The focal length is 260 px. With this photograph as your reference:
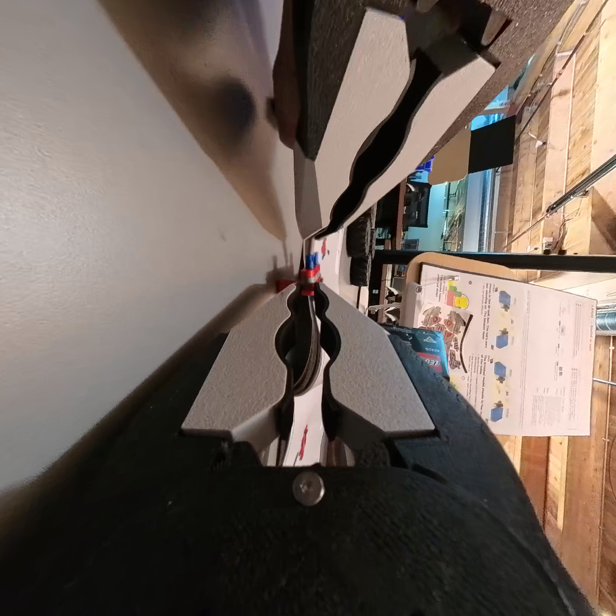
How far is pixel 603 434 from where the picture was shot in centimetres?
325.1

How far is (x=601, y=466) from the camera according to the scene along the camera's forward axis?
324.3cm

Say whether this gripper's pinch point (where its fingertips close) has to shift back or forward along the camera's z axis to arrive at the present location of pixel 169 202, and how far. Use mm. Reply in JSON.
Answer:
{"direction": "back", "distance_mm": 71}

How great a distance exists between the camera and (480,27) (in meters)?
0.08

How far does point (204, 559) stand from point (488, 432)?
6.5 cm

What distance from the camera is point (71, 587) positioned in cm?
3.9

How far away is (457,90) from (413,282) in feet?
1.24

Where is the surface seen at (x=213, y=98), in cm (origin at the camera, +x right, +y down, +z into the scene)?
(-3.5, -7.7, 9.5)

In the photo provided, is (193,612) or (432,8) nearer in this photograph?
(193,612)

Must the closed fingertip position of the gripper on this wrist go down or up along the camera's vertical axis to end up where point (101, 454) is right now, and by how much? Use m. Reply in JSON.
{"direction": "down", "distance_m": 0.053}

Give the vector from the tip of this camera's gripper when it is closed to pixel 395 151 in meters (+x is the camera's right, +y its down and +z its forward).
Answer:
(0.037, -0.052, -0.043)

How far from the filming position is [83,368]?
62mm

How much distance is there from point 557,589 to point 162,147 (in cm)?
13.0

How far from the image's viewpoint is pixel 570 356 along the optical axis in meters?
0.52

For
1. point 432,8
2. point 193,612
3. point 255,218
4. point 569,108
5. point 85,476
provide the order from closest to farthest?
point 193,612 → point 85,476 → point 432,8 → point 255,218 → point 569,108

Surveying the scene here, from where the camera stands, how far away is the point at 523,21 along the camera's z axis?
0.08m

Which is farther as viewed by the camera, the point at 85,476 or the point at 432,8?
the point at 432,8

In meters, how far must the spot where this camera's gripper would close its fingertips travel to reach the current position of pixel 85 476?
0.12

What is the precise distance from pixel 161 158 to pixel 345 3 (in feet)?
0.20

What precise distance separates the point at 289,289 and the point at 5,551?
0.10m

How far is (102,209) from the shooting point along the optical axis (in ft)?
0.21

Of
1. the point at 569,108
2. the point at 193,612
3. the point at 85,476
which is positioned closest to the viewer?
the point at 193,612

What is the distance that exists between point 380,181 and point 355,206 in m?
0.02

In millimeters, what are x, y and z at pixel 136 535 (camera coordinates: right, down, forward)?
(-29, 38, 44)

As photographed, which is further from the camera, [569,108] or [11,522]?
[569,108]

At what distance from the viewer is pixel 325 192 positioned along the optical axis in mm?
115

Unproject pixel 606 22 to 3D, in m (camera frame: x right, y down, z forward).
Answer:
(4.163, -3.984, 3.604)
